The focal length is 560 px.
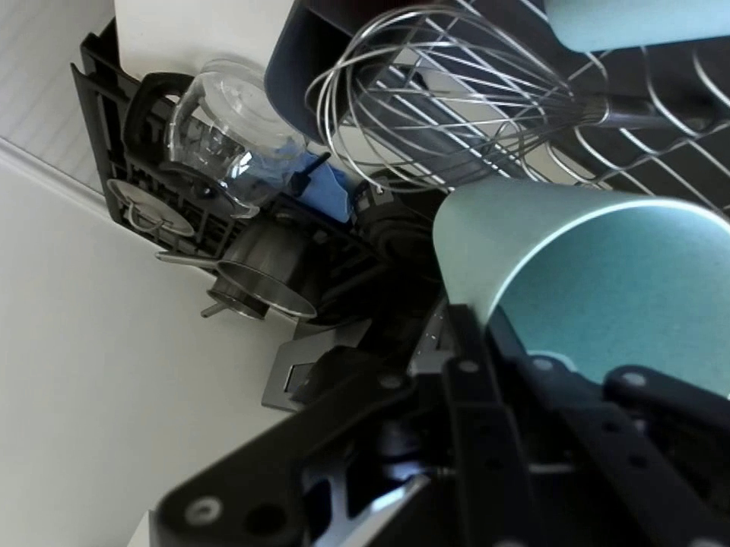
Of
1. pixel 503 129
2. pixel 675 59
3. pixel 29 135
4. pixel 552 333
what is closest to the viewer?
pixel 552 333

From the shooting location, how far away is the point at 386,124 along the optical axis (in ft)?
1.428

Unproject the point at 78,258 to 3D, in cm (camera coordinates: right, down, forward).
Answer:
(-72.8, -3.8, 143.5)

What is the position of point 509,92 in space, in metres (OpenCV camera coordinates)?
(0.108, -0.136, 0.416)

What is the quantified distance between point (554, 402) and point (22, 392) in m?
1.475

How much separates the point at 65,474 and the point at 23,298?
0.429 metres

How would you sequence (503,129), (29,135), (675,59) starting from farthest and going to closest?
(29,135) → (503,129) → (675,59)

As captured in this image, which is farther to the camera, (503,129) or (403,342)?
(403,342)

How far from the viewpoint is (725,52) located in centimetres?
31.9

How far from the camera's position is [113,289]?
1448mm

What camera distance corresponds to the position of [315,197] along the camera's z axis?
818 millimetres

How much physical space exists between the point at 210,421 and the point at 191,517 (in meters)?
1.471

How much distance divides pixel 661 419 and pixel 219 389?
1.478 meters

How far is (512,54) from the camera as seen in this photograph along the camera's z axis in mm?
389

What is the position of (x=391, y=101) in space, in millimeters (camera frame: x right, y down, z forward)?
(21, -134, 435)

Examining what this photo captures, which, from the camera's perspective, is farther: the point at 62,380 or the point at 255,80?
the point at 62,380

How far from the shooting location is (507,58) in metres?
0.395

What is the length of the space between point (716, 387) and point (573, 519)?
0.112 meters

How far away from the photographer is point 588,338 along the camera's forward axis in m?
0.217

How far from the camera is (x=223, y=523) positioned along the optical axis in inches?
3.25

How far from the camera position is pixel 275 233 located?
2.999 ft

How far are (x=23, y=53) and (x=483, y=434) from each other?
5.789ft

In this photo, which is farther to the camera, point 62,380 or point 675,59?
point 62,380
